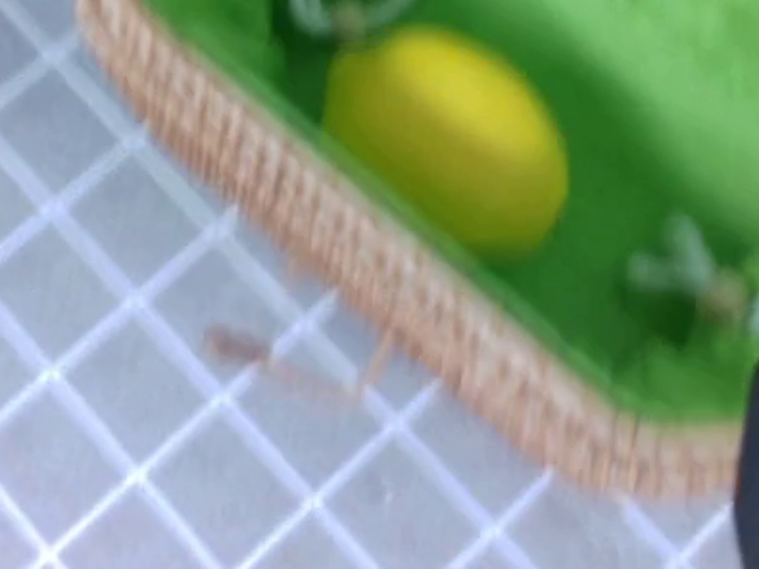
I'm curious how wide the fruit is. 63mm
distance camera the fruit 411mm or so.
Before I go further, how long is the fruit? Around 95mm long.
